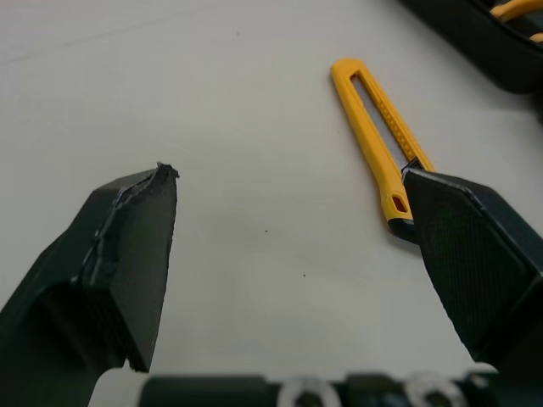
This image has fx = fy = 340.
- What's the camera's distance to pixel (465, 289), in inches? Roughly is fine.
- It's 3in away.
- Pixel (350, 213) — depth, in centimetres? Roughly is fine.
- Its depth is about 19cm.
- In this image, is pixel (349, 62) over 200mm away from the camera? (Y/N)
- Y
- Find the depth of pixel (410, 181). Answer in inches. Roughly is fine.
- 4in.
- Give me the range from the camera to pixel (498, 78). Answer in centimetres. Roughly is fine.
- It's 24cm away.
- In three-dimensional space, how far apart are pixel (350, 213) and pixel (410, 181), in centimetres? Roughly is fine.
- About 10cm apart.
